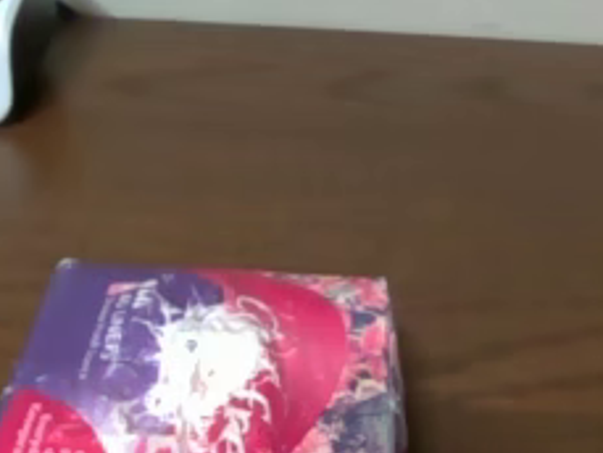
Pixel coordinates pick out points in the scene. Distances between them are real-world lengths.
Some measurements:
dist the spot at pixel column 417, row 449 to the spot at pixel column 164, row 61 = 0.329 metres
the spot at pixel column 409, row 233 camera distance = 0.410 metres
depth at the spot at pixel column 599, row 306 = 0.371 metres
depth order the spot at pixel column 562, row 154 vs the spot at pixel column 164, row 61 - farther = The spot at pixel column 164, row 61
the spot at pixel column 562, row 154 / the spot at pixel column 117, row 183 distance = 0.243 metres
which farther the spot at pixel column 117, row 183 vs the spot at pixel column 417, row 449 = The spot at pixel column 117, row 183
